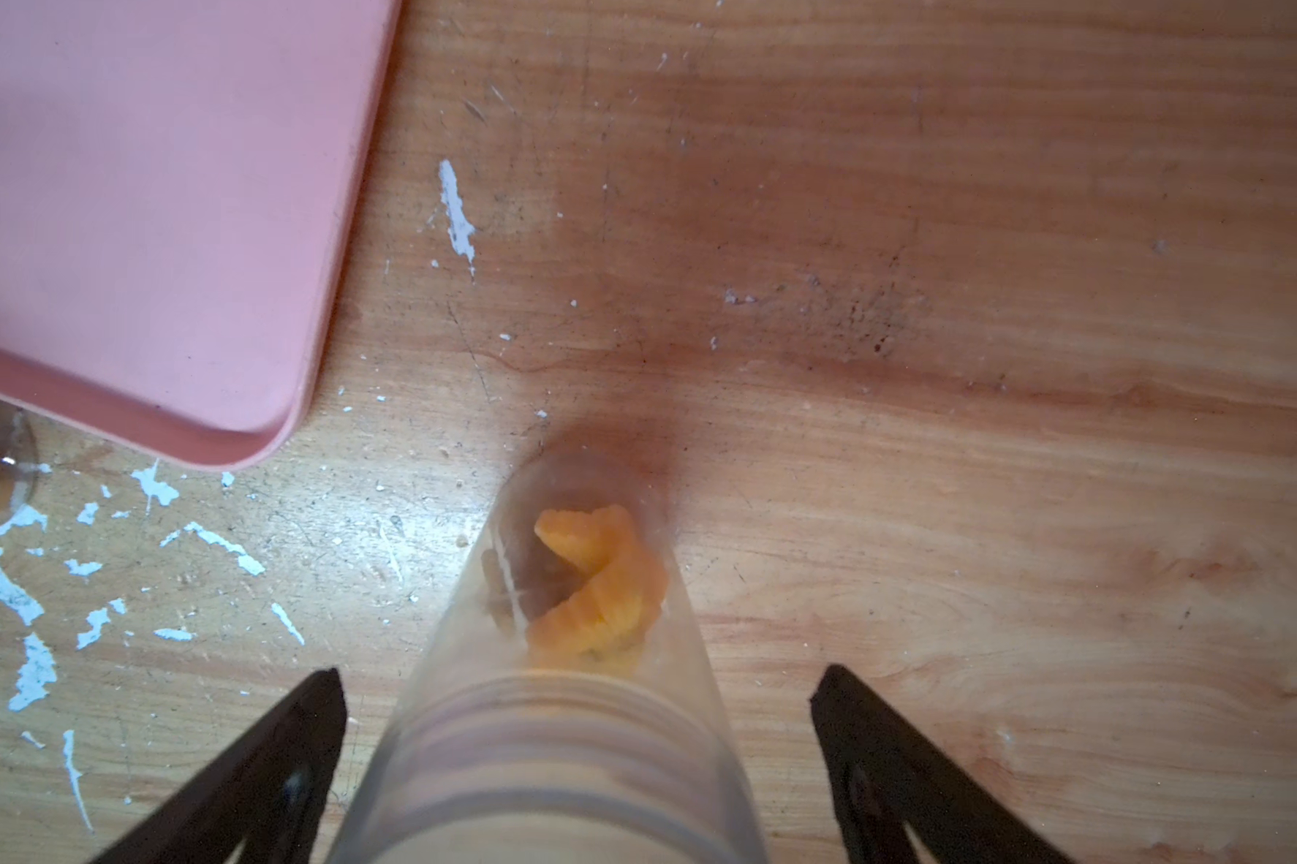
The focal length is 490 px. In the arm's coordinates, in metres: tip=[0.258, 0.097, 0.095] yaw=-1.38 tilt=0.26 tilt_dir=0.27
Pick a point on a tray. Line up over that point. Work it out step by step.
Tray: pixel (129, 137)
Where the gripper would land: (588, 514)
Error right in the picture ≈ -0.144 m
Error up in the picture ≈ 0.115 m
Picture right, in the arm's axes = (cos(yaw), sin(yaw)) = (cos(-1.38), sin(-1.38)) = (0.190, -0.982)
Picture up, in the arm's axes = (-sin(yaw), cos(yaw)) = (0.982, 0.190)
Move = error right * picture right + error up * picture up = -0.144 * (0.190, -0.982) + 0.115 * (0.982, 0.190) = (0.086, 0.163) m
New position = tip + move = (0.258, 0.097) + (0.086, 0.163) = (0.344, 0.260) m
Length of the move = sqrt(0.086^2 + 0.163^2) = 0.184 m
Lined up already (within 0.02 m)? 0.184 >= 0.02, so no
